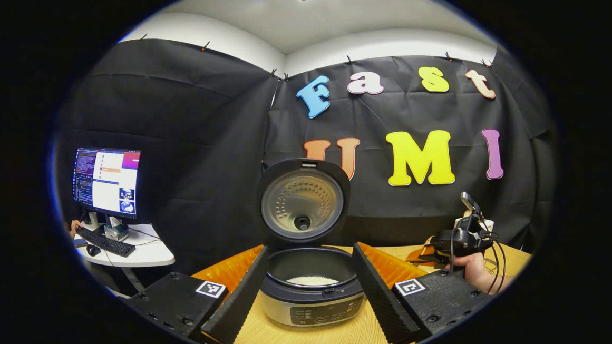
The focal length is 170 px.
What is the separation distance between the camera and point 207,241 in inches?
28.16

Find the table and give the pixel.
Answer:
(345,343)

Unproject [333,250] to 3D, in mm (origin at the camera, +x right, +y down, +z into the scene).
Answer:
(63, 205, 343)

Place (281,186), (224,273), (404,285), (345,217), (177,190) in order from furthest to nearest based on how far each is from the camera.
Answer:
(177,190), (345,217), (281,186), (224,273), (404,285)

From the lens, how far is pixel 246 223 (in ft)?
2.881

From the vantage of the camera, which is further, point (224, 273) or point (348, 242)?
point (348, 242)

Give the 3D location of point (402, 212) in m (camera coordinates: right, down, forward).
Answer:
(0.427, 0.201, 0.630)

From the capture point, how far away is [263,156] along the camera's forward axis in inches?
38.98

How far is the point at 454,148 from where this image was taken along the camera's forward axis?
528 millimetres

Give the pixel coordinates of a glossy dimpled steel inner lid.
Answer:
(301,204)

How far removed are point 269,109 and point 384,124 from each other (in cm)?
75.4

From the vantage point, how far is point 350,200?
0.751 metres

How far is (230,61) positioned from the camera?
2.557ft

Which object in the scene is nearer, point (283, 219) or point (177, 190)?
point (283, 219)

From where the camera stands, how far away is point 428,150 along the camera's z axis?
0.596 metres

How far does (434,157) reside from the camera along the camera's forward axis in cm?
58.1

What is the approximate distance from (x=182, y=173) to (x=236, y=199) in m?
0.347

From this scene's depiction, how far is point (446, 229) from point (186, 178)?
130.4cm

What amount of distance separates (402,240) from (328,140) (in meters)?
0.687

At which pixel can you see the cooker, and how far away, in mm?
(313, 296), 176 mm
